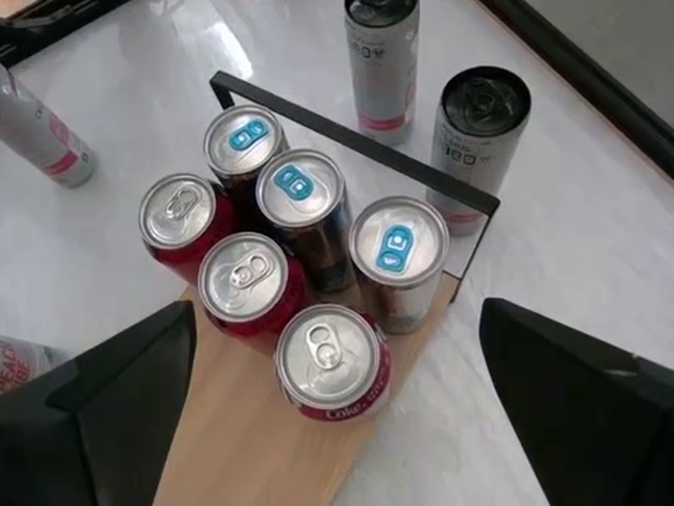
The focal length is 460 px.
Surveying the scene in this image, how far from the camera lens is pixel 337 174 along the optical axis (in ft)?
0.866

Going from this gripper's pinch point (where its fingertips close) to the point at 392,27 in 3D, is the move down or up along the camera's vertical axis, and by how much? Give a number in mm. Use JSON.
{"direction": "up", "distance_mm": 182}

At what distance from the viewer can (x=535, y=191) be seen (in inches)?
17.29

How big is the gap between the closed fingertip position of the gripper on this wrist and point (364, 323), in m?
0.136

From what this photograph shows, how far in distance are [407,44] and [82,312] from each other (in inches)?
15.67

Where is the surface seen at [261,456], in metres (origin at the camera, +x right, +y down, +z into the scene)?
(-0.057, 0.152, 0.338)

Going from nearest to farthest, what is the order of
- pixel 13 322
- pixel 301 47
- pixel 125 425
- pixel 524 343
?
pixel 125 425 → pixel 524 343 → pixel 13 322 → pixel 301 47

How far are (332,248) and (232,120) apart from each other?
105mm

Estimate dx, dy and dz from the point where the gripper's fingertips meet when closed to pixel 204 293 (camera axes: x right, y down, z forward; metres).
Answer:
(-0.078, 0.005, 0.150)

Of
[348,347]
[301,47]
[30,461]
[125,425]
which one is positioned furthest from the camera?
[301,47]

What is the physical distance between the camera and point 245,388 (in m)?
0.357

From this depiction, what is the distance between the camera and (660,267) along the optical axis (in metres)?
0.401

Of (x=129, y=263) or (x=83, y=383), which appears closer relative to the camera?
(x=83, y=383)

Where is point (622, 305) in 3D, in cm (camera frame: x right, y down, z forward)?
(23.2, 4.3, 39.4)

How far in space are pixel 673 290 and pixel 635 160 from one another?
122mm

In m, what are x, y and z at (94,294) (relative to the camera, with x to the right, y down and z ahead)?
(-0.253, 0.043, 0.455)

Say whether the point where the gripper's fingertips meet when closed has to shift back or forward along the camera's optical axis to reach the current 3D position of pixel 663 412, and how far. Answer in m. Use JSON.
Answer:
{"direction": "back", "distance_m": 0.042}

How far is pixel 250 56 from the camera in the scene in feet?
1.799

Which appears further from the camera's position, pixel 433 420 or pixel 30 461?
pixel 433 420

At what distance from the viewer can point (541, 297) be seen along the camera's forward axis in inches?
15.87

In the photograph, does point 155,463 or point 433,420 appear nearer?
point 155,463

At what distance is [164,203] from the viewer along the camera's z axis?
288 mm

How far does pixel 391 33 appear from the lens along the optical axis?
339 mm

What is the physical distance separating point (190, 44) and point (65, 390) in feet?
1.985

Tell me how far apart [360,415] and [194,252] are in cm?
13.6

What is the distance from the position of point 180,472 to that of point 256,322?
0.174 metres

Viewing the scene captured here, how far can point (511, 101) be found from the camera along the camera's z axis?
0.977 feet
